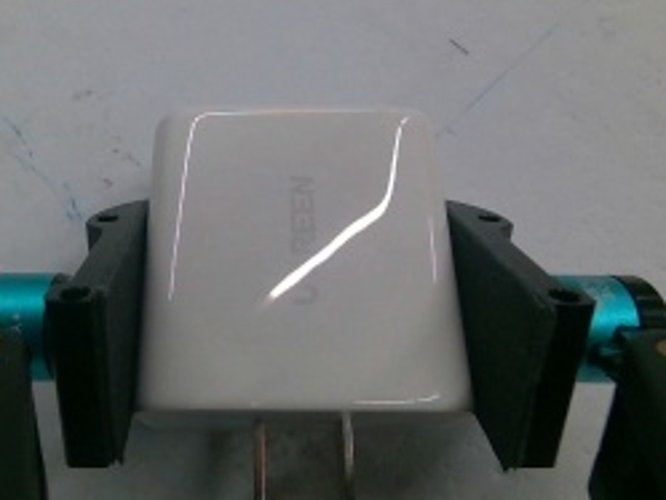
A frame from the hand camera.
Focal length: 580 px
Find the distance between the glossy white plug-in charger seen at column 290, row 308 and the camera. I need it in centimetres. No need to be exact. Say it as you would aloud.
seven centimetres
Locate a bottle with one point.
not in this picture
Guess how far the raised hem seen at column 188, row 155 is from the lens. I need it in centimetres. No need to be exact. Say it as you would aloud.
no raised hem in this image
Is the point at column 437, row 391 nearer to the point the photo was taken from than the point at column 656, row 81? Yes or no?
yes
